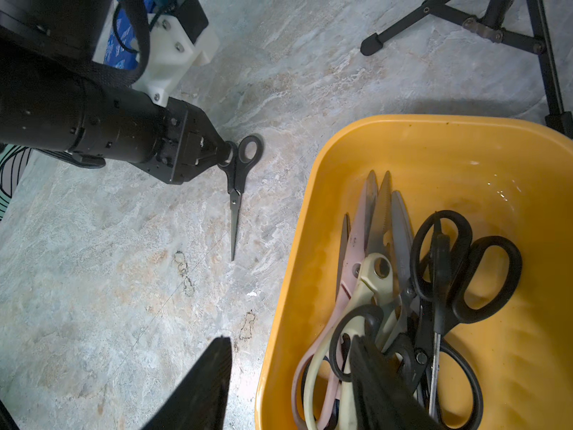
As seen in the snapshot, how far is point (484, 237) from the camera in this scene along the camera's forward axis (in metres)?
0.188

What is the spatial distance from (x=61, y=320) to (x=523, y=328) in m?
0.524

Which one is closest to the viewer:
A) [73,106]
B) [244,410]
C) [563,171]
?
[563,171]

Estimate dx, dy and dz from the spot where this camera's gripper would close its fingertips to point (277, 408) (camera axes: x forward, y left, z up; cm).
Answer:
(7.5, 0.7, -7.7)

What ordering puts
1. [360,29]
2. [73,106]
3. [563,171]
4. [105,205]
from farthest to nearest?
[105,205]
[360,29]
[73,106]
[563,171]

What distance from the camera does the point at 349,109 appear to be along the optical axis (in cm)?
25.6

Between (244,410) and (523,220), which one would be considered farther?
(244,410)

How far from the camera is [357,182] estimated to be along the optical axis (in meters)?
0.226

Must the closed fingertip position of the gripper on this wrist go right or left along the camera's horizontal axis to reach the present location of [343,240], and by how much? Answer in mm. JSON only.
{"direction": "right", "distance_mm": 52}

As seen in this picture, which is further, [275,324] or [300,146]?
[300,146]

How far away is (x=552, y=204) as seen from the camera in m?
0.151

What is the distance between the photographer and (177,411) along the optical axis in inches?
2.50

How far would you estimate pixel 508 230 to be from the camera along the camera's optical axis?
7.14 inches

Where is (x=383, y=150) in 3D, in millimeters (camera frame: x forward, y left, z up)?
(201, -80, 50)

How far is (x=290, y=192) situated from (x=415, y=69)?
168mm

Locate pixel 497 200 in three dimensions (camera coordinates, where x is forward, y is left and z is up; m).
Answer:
(0.188, -0.164, 0.011)

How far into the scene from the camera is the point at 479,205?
7.58 inches

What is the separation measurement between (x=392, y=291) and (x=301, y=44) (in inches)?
11.05

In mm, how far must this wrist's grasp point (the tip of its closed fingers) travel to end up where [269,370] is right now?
83

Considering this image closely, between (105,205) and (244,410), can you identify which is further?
(105,205)

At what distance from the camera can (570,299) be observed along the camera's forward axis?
0.437 feet

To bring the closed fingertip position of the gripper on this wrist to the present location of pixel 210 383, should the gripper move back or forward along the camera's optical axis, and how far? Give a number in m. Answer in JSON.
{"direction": "back", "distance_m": 0.017}

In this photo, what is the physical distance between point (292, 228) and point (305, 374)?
121mm

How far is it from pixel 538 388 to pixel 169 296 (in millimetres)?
324

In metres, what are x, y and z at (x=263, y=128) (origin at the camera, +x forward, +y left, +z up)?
(0.290, 0.028, 0.097)

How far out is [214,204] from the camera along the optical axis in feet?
0.962

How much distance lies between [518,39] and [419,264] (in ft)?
0.588
